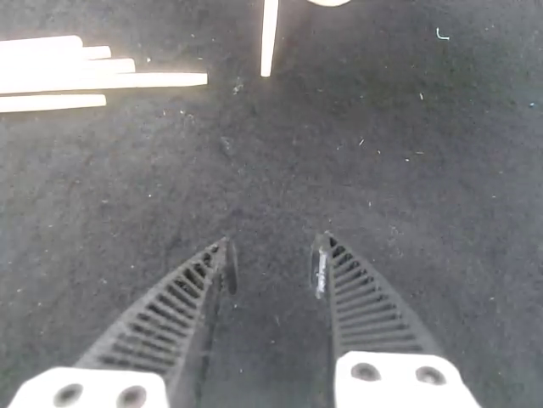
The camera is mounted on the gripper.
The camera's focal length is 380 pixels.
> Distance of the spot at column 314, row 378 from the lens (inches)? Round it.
approx. 3 inches
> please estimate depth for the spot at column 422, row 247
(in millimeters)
approx. 99 millimeters
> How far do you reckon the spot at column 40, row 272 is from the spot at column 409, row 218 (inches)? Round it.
approx. 4 inches
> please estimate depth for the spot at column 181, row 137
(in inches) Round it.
approx. 4 inches
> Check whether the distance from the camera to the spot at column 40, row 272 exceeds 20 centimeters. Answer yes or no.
no
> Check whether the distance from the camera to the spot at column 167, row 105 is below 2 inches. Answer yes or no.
no
